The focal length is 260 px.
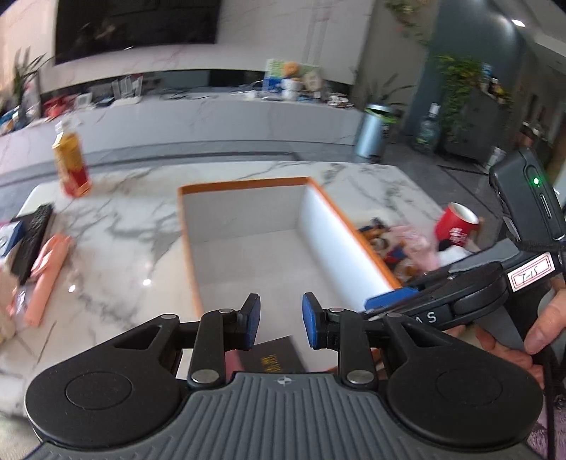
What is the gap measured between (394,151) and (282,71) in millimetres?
1285

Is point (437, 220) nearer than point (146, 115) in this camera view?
Yes

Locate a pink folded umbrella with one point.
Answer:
[48, 272]

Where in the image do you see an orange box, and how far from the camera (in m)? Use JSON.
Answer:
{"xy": [248, 184], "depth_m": 0.401}

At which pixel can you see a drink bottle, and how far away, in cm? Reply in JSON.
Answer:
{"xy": [71, 165], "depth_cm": 42.3}

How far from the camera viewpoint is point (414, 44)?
1.808 m

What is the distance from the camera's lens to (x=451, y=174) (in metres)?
2.244

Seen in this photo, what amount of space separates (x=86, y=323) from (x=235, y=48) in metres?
1.939

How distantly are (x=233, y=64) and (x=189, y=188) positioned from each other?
5.744ft

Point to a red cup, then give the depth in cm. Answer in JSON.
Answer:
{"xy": [456, 230], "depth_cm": 51.5}

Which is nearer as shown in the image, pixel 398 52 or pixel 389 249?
pixel 389 249

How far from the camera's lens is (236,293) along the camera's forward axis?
380 millimetres

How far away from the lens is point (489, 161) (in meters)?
2.856

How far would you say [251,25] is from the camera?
1434 millimetres

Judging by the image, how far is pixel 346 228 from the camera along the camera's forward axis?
0.363 m

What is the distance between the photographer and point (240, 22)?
1395 mm

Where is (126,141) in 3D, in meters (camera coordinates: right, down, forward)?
(-1.081, -0.655, 1.507)

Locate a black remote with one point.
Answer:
(32, 241)

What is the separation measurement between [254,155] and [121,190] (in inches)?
49.23

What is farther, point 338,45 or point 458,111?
point 458,111

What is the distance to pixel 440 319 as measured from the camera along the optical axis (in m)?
0.124

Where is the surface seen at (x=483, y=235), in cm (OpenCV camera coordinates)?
(143.5, -1.2, 150.8)
